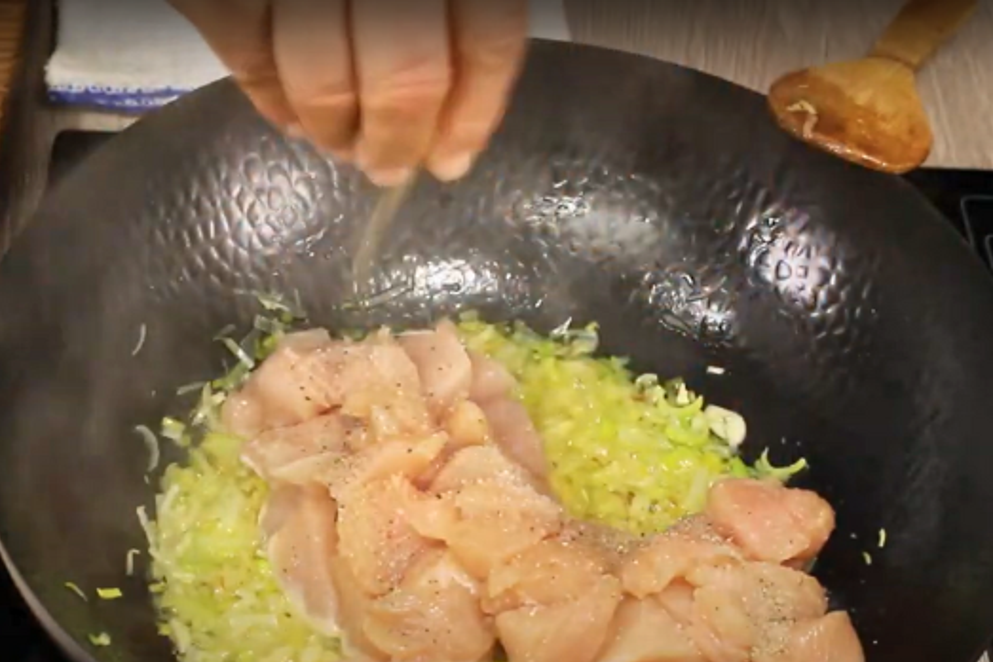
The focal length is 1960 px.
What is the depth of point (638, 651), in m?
0.588
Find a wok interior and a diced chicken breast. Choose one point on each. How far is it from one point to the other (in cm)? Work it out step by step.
Wok interior: at (534, 251), depth ~ 68.4 cm
Diced chicken breast: at (308, 552), depth ~ 60.3 cm
Offset across the image ~ 12.3 cm
Depth offset = 68.4 - 60.3 = 8.1 cm
Distance = sqrt(offset across the image**2 + depth offset**2) = sqrt(12.3**2 + 8.1**2) = 14.7 cm
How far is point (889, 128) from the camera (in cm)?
66.8
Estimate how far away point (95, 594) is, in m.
0.579
